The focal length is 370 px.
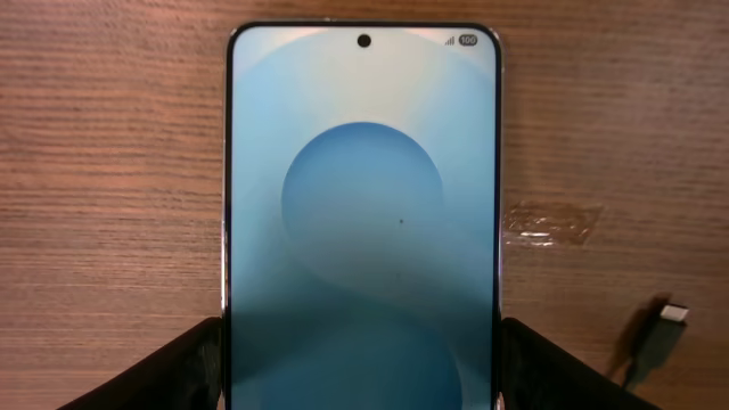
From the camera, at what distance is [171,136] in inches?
4.43

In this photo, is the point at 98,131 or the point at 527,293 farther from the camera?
the point at 527,293

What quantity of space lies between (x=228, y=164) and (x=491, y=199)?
66 millimetres

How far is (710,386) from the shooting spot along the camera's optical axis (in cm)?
17.4

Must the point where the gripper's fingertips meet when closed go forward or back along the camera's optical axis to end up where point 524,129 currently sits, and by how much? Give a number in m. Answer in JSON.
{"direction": "forward", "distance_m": 0.018}

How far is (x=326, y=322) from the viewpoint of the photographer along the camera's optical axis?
0.304ft

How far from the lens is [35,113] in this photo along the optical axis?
109 mm

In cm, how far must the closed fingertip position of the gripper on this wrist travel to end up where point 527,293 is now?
8.1

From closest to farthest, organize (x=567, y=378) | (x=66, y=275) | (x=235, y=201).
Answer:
(x=567, y=378)
(x=235, y=201)
(x=66, y=275)

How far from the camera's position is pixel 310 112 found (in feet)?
0.30

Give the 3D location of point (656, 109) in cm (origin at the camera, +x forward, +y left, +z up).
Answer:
(11.1, -8.9, 2.9)

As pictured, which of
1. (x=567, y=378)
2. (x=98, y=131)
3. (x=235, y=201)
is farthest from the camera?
(x=98, y=131)

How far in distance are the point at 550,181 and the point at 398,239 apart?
0.206ft

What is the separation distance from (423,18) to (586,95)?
54mm

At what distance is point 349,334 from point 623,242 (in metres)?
0.11

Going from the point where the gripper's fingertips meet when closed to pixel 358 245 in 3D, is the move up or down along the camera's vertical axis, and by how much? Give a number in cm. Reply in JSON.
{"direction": "up", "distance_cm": 2.4}

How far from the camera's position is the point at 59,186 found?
12.0cm

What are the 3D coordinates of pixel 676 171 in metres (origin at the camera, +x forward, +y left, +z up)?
(0.121, -0.103, 0.012)

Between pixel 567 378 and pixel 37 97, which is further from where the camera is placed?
pixel 37 97

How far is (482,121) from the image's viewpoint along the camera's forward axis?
3.68 inches

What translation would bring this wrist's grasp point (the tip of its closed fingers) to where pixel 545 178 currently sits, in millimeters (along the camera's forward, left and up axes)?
(26, -60, 43)

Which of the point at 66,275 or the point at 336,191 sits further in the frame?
the point at 66,275

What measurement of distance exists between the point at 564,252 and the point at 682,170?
0.04 m

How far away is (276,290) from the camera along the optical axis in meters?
0.09

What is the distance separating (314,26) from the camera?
0.09 metres

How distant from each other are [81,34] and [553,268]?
16.8 centimetres

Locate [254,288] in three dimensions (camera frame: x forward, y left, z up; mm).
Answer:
(92, 27, -20)
